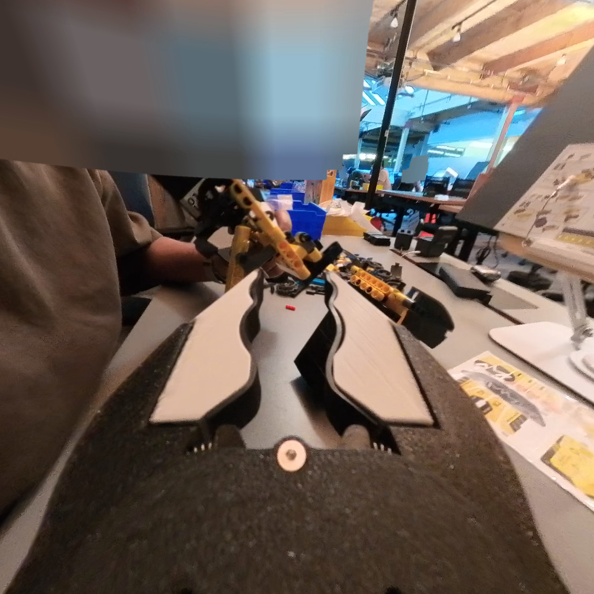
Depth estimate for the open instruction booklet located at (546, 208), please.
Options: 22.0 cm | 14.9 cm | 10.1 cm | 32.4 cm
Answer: 32.4 cm
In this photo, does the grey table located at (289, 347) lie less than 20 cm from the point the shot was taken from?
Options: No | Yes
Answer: No
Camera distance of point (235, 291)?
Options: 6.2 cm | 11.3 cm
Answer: 11.3 cm
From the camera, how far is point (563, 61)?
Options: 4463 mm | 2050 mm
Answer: 4463 mm
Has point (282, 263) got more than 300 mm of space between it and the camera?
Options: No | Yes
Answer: No
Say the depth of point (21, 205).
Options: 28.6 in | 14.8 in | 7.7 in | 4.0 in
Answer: 7.7 in
